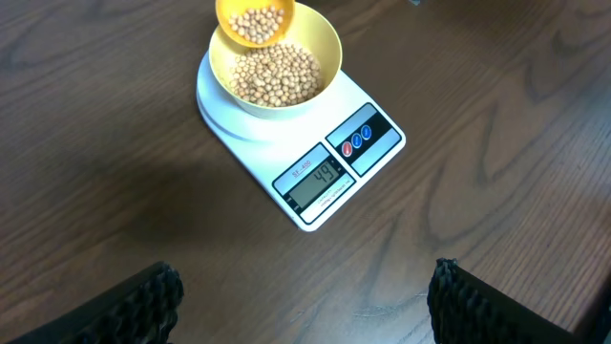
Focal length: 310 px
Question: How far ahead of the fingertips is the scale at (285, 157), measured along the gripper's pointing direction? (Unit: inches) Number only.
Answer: 8.6

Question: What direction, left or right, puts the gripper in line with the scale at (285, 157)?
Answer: left

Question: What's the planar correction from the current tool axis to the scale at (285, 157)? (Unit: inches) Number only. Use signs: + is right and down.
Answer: [-0.9, 2.1]

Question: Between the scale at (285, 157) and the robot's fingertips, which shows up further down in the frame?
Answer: the robot's fingertips

